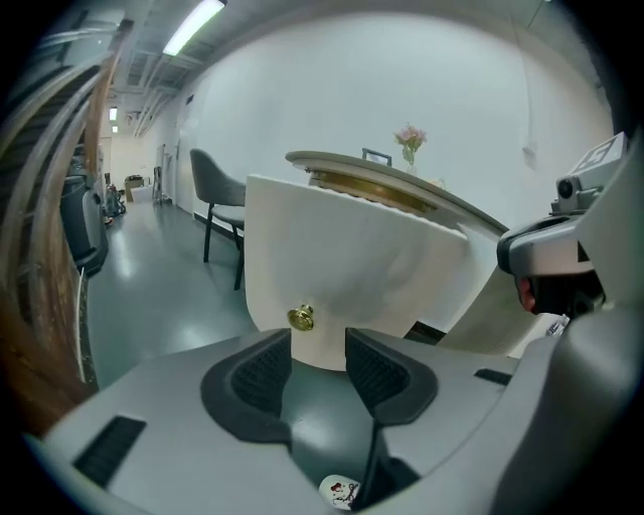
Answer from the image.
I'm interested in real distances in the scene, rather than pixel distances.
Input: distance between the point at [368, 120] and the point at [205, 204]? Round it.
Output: Roughly 82in in a straight line.
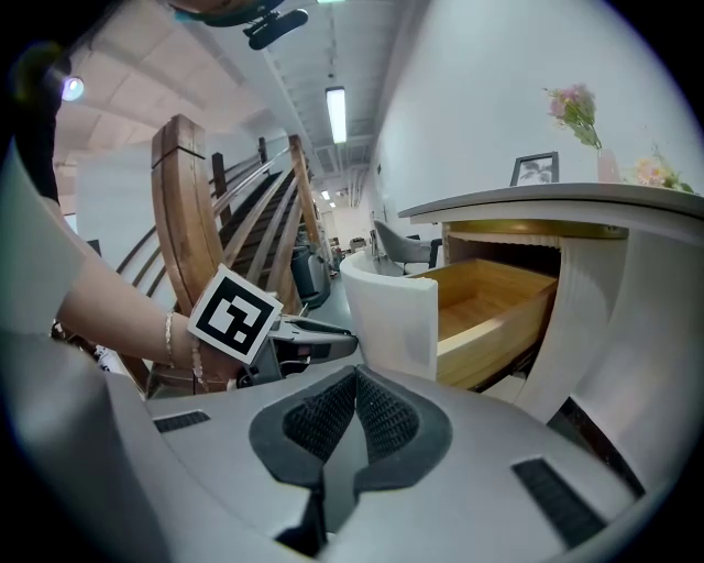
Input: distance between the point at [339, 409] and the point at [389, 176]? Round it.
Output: Roughly 117in in a straight line.
